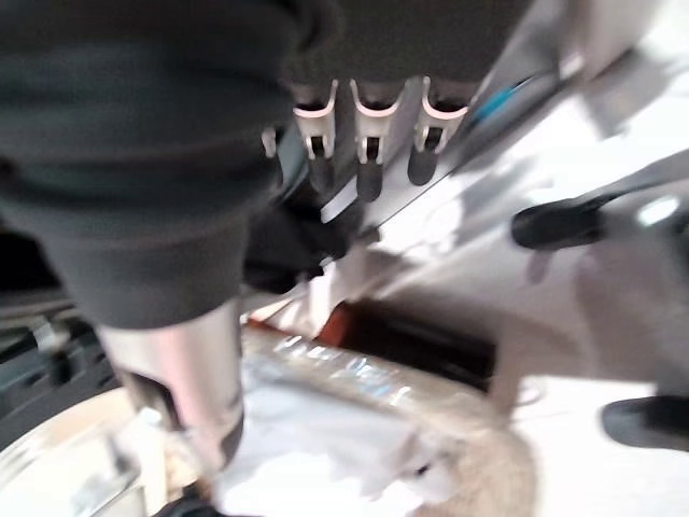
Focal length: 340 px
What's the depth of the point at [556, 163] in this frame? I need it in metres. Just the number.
0.487
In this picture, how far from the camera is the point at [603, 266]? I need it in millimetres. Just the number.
472
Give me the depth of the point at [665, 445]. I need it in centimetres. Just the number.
44.4
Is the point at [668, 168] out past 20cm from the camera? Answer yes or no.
Yes
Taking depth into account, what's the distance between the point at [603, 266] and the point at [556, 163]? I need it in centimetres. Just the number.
15.9
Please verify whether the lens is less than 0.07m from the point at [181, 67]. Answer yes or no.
Yes
